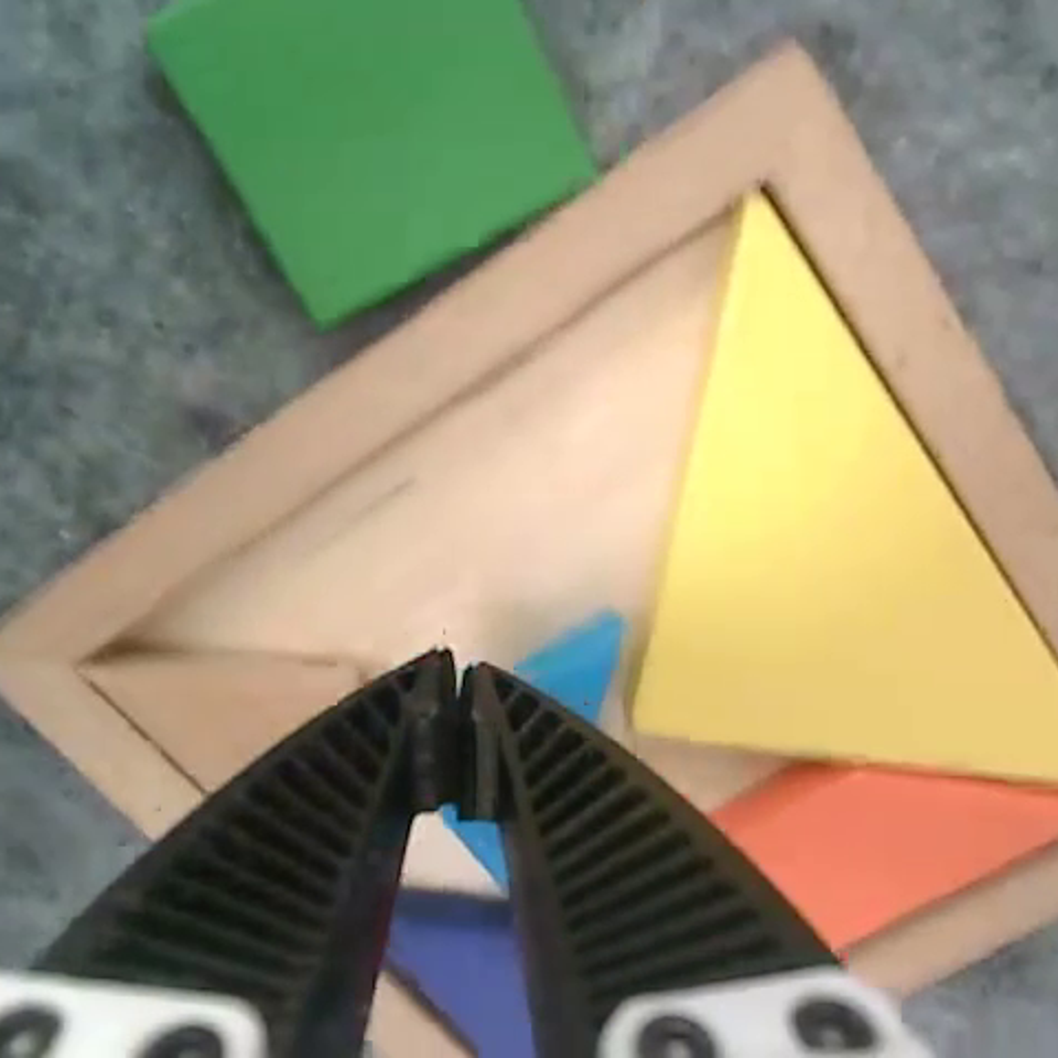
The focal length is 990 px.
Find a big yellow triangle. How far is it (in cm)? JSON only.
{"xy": [845, 574], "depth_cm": 12.4}
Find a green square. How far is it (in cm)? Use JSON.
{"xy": [371, 133], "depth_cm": 10.8}
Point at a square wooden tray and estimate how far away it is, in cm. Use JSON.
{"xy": [362, 422], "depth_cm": 12.1}
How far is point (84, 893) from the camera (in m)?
0.148
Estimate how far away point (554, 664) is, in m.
0.130
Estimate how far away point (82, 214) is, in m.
0.117
